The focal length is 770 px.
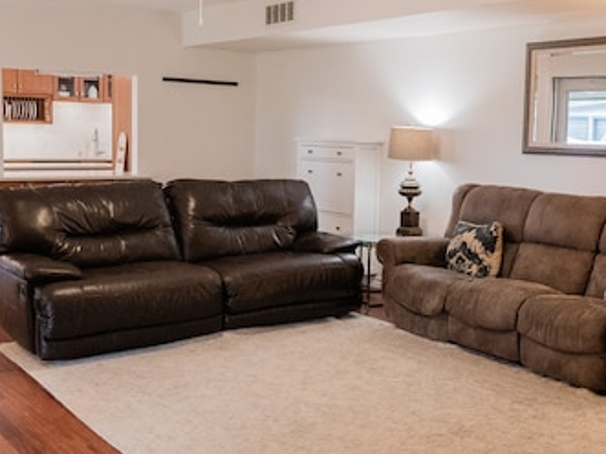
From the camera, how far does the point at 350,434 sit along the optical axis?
3.36 meters

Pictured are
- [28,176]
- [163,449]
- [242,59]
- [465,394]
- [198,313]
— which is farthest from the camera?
[242,59]

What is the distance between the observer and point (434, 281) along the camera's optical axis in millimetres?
4698

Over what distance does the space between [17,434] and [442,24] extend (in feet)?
12.3

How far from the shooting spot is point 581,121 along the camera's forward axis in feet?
16.1

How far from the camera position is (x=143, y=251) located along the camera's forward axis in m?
5.06

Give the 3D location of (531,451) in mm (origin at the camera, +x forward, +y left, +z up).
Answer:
(3182, -954, -933)

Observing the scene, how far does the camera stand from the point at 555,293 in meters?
4.29

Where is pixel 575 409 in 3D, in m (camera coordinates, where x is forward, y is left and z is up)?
(3.65, -1.31, -0.87)

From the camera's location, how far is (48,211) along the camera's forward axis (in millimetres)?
4855

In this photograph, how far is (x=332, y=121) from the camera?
6.95 m

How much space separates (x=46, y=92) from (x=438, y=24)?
205 inches

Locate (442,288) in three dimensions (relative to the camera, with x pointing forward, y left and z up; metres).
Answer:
(4.62, -0.84, -0.37)

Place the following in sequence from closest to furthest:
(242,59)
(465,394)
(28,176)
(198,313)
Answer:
(465,394), (198,313), (28,176), (242,59)

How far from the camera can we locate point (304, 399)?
3772 millimetres

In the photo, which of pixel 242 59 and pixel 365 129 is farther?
pixel 242 59

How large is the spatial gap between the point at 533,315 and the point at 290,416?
1427 mm

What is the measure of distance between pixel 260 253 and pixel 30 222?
152 centimetres

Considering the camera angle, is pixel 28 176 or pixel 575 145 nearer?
pixel 575 145

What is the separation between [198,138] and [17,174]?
177 centimetres

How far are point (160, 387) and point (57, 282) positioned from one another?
0.90m

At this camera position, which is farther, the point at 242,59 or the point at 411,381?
the point at 242,59

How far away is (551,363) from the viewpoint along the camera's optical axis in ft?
13.1
